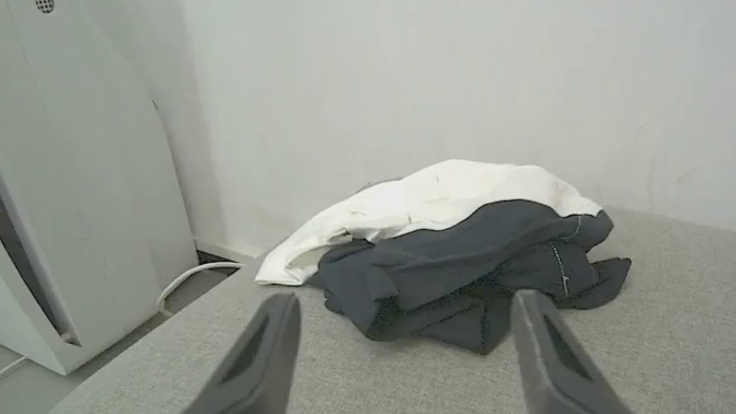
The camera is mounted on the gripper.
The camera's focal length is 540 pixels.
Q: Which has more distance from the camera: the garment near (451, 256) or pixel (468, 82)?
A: Pixel (468, 82) is further.
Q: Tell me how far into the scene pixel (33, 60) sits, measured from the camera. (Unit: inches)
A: 28.5 inches.
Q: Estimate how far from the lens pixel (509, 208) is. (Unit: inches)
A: Somewhere near 13.4 inches.
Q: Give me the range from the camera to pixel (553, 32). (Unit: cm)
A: About 61.4 centimeters from the camera.
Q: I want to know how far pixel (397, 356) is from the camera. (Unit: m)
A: That's 0.317 meters.
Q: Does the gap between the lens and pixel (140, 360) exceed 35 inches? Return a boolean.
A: false
